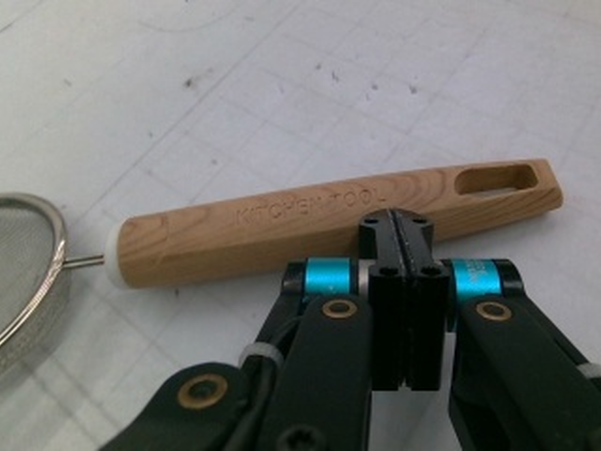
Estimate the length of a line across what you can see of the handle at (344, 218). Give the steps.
Physical size ≈ 11.9 cm
Edge pixels: (106, 260), (557, 181)
Size in pixels = √((557 - 106)² + (260 - 181)²) = 458 px
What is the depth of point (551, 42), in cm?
15.1
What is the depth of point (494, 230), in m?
0.107
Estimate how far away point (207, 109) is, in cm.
15.5
